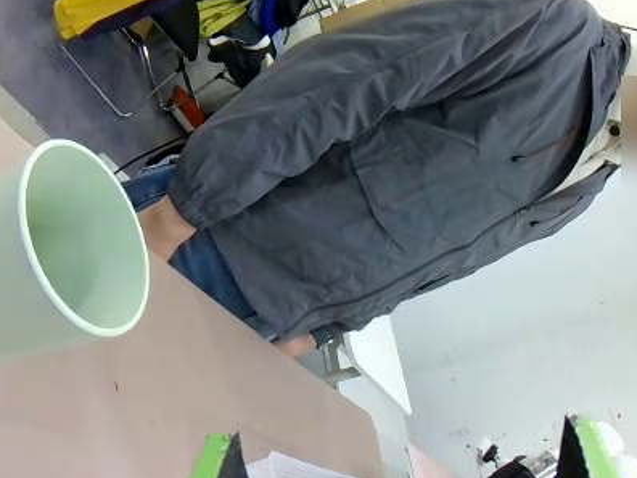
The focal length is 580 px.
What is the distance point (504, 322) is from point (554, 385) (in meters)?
0.54

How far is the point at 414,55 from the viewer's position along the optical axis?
0.63 m

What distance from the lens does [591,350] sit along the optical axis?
328.9 centimetres

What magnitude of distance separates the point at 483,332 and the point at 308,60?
10.874 feet

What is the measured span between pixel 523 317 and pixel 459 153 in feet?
10.36

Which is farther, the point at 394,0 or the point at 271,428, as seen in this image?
the point at 394,0

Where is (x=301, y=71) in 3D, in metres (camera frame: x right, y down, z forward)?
(-0.022, -0.194, 0.657)

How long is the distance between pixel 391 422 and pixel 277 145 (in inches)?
64.94

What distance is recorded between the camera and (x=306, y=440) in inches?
32.17

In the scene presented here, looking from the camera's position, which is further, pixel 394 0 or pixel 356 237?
pixel 394 0

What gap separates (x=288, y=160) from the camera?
0.67 metres

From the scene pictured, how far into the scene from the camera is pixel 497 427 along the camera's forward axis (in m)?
3.28

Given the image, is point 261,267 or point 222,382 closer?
point 222,382

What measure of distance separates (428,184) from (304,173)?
0.511 ft

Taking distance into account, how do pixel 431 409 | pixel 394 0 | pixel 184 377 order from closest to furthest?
pixel 184 377 < pixel 394 0 < pixel 431 409

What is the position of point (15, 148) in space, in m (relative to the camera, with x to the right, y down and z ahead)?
(-0.250, -0.077, 0.432)

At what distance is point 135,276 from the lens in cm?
26.8

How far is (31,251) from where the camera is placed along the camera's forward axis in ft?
0.65

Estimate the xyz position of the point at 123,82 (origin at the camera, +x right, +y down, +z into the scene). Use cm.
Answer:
(-84.0, -67.1, 234.3)

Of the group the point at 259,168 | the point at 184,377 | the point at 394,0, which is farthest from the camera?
the point at 394,0

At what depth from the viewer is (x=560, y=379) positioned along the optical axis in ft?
10.76

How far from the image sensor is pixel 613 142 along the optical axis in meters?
0.73

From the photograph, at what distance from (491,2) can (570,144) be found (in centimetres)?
21.9
